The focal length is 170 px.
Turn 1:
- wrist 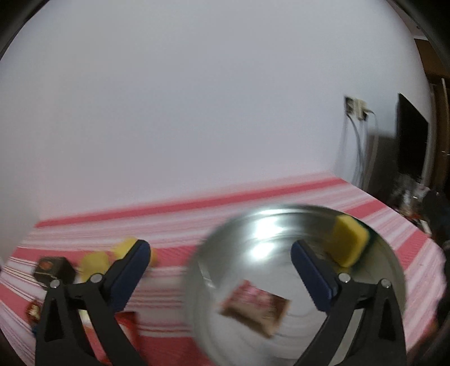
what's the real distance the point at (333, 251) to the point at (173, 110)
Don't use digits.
fifty-one centimetres
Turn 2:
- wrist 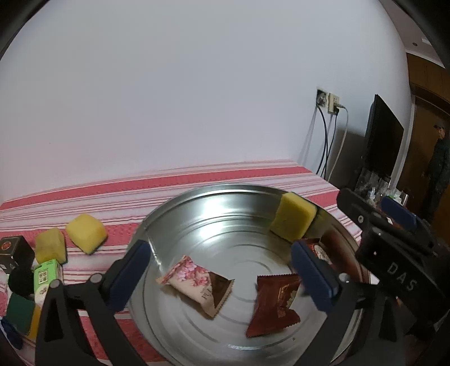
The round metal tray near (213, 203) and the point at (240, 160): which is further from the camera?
the point at (240, 160)
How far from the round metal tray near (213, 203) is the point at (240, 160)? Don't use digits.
thirty-six centimetres
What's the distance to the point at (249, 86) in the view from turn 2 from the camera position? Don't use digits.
forty-seven centimetres
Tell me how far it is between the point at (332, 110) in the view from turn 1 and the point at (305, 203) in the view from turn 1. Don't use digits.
forty centimetres
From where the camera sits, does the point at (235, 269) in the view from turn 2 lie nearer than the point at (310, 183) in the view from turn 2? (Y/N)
Y
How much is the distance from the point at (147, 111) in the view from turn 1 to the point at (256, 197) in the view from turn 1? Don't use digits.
thirty-nine centimetres
